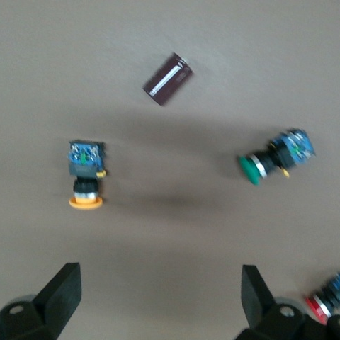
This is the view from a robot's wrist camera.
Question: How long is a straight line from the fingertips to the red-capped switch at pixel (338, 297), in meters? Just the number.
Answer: 0.317

